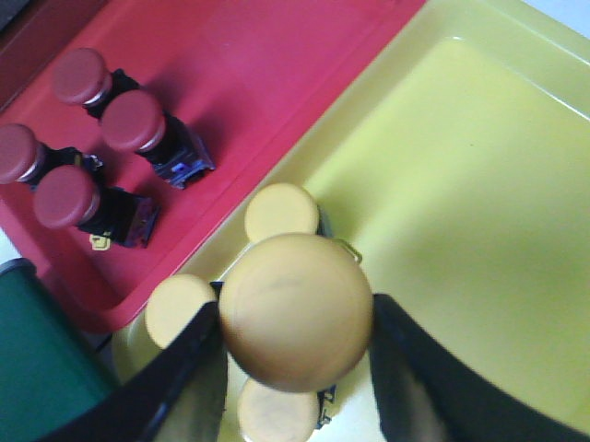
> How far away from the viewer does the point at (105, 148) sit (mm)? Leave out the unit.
357
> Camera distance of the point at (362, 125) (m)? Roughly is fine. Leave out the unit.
0.31
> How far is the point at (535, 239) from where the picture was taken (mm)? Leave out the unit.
266
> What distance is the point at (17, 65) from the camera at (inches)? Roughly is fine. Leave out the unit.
15
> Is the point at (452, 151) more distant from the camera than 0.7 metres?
no
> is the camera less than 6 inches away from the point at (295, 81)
no
